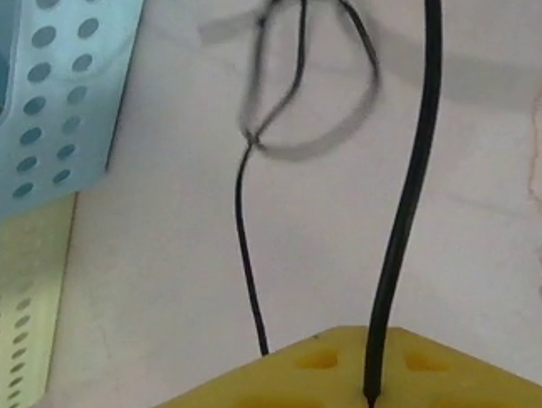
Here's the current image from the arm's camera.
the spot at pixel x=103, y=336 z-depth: 35.4 centimetres
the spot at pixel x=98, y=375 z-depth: 37.5 centimetres
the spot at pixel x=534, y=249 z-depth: 14.9 centimetres
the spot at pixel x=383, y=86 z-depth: 16.6 centimetres
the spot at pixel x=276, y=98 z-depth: 19.9 centimetres
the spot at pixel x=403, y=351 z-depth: 8.4 centimetres
